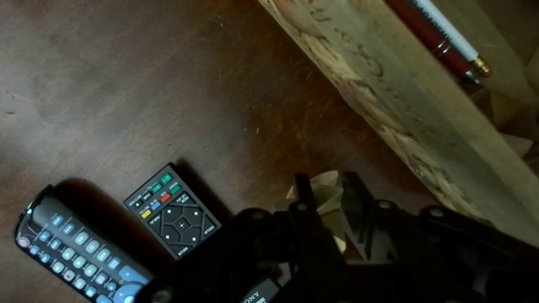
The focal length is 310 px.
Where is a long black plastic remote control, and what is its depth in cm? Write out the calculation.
Position in the image: (80, 252)
Endpoints: (59, 277), (97, 234)
Apparent size = √((97 - 59)² + (277 - 234)²) = 57 px
Real size ≈ 4.3 cm
Distance from the camera = focal length × real size / apparent size = 310 × 4.3 / 57 = 23.4 cm
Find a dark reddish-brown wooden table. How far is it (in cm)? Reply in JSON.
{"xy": [126, 84], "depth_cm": 22.8}
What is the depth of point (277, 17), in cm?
20.7
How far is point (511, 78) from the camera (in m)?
0.216
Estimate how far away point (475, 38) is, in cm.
21.3
